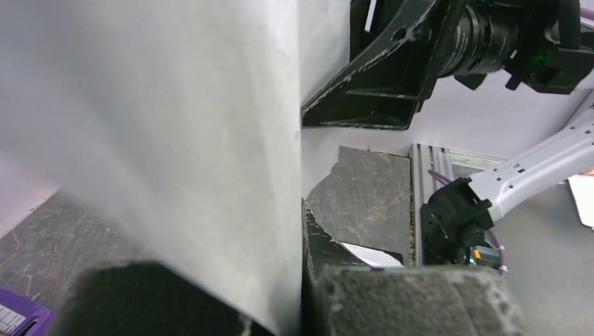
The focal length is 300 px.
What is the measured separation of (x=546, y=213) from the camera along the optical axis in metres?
0.62

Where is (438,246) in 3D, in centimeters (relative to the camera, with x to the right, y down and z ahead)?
(23.0, 12.9, 50.8)

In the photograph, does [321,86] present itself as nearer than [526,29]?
Yes

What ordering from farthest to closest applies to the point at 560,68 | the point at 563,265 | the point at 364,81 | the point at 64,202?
the point at 64,202
the point at 563,265
the point at 560,68
the point at 364,81

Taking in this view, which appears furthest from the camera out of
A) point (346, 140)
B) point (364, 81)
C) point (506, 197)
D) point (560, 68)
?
point (346, 140)

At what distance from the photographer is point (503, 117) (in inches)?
26.62

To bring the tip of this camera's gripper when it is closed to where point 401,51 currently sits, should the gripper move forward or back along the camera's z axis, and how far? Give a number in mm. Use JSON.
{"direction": "forward", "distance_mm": 39}

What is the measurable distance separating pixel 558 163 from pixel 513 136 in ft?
1.09

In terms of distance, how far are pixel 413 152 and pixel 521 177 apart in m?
0.33

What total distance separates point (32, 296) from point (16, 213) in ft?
0.63

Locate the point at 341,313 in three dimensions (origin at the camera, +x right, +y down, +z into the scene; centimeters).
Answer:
(0.4, 1.5, 3.1)

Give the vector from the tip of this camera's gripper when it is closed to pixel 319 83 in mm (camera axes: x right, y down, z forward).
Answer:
(13, -73, 46)

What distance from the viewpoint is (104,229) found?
1.808ft

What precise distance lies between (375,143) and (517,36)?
539 millimetres

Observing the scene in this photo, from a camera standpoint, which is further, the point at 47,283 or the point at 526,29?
the point at 47,283

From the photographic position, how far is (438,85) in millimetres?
667

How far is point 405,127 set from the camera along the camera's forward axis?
0.21 meters

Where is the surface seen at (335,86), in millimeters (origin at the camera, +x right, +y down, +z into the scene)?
(21, -52, 191)

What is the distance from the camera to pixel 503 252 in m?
0.55

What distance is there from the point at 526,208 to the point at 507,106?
0.22 meters

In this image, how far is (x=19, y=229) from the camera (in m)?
0.54

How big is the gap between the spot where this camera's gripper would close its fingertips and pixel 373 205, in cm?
49.7

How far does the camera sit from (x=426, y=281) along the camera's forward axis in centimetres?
3.2

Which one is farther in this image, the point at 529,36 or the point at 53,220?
the point at 53,220

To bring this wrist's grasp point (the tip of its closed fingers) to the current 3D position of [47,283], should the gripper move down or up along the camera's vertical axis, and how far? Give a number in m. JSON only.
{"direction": "down", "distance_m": 0.162}

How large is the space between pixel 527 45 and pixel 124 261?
23.73 inches

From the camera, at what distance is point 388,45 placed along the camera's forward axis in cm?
18.1
